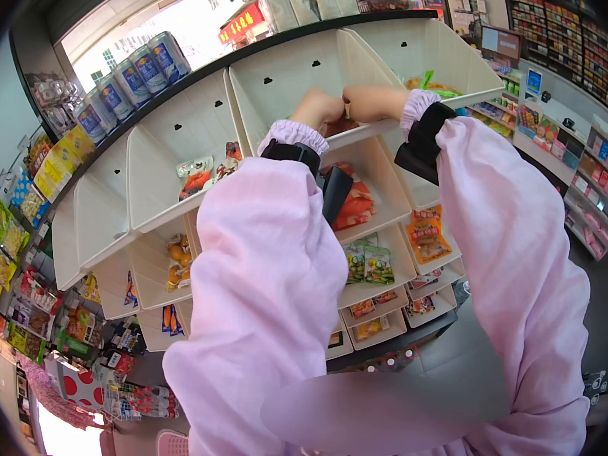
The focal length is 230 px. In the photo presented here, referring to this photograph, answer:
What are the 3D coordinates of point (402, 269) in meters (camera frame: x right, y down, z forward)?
(0.253, 0.108, 0.560)

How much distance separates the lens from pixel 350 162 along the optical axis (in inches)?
23.50

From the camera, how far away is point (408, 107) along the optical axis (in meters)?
0.179

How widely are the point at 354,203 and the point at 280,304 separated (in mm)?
377

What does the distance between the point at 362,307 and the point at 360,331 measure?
0.707 feet

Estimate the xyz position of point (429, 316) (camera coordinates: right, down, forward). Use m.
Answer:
(0.530, 0.379, 0.843)

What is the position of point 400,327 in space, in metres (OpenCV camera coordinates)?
(0.391, 0.407, 0.830)

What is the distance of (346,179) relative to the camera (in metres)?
0.243

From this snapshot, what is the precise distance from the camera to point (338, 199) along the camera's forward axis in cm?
23.9

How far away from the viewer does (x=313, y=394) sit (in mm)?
134

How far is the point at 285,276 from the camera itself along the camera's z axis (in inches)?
5.16

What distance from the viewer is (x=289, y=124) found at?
0.208 m

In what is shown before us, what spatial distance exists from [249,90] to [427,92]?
37.0 centimetres

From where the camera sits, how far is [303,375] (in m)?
0.134

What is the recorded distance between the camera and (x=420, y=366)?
3.493ft
